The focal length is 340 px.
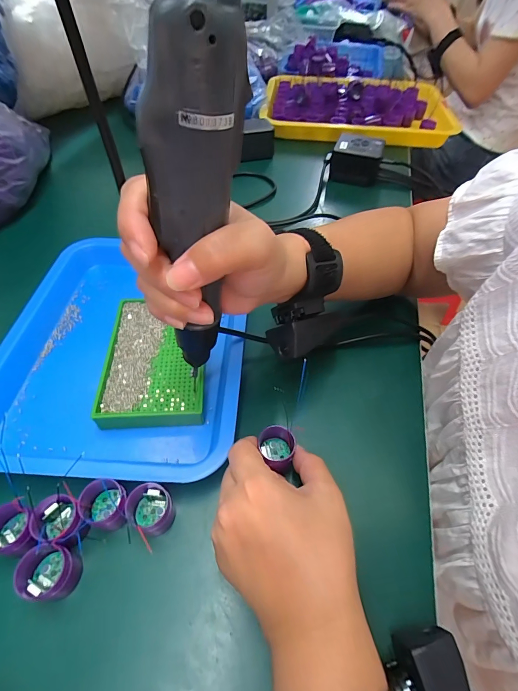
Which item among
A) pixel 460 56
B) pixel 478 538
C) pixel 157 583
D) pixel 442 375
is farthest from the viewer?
pixel 460 56

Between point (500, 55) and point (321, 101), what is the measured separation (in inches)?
17.71

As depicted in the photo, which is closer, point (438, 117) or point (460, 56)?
point (438, 117)

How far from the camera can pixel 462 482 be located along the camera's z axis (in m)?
0.244

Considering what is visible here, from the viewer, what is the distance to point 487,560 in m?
0.204

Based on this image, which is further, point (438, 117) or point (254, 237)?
point (438, 117)

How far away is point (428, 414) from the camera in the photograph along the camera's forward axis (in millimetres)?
307

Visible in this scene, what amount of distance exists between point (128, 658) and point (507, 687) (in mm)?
230

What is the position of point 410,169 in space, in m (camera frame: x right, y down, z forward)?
(0.261, -0.302, 0.594)

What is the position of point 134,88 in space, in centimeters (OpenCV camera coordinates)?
(-25.4, -52.5, 70.5)

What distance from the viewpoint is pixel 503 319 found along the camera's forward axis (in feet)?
0.795

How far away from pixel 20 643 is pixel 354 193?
2.133ft

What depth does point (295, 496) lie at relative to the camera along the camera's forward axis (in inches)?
8.16

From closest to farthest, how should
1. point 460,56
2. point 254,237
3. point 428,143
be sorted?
point 254,237 < point 428,143 < point 460,56

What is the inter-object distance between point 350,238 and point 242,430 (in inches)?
7.32

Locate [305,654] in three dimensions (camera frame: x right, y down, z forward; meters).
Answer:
(0.023, 0.152, 0.170)

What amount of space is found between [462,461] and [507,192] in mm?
194

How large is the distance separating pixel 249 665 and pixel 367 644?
0.085 meters

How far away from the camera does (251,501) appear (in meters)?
0.199

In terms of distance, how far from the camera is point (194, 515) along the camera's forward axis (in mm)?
260

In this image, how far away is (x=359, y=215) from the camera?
0.327 metres

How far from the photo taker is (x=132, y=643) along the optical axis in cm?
21.9

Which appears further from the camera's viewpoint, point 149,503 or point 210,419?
point 210,419
